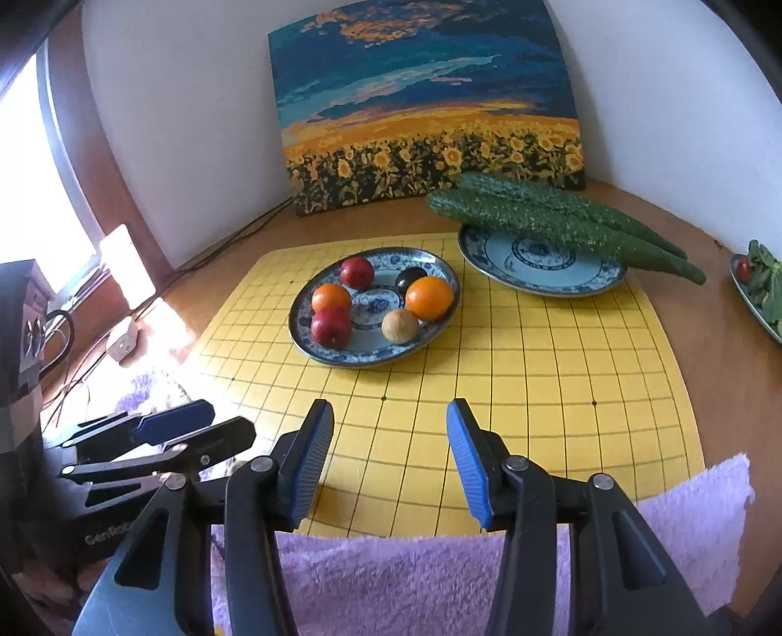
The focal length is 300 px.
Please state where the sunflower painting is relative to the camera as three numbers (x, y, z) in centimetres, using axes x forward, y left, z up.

(36.3, -0.4, 35.7)

